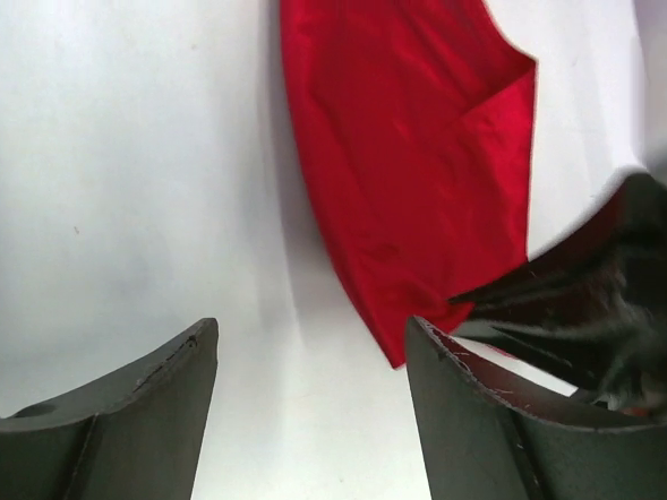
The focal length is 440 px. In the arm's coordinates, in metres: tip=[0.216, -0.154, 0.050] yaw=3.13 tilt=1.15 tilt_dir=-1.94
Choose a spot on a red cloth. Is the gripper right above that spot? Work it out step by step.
Red cloth: at (410, 93)
Going straight down, the gripper lands at: (245, 328)
Error right in the image ~ 0.103 m
Error up in the image ~ 0.138 m
Image right, in the arm's axes = (cos(yaw), sin(yaw)) = (cos(3.13), sin(3.13)) = (-1.000, 0.012)
Image up, in the arm's axes = (-sin(yaw), cos(yaw)) = (-0.012, -1.000)
Move = error right * image right + error up * image up = 0.103 * (-1.000, 0.012) + 0.138 * (-0.012, -1.000) = (-0.105, -0.137) m
Goal = tip + move = (0.216, -0.154) + (-0.105, -0.137) = (0.111, -0.291) m
Distance to move = sqrt((-0.105)**2 + (-0.137)**2) = 0.173 m
Lined up (within 0.02 m)? 0.173 >= 0.02, so no
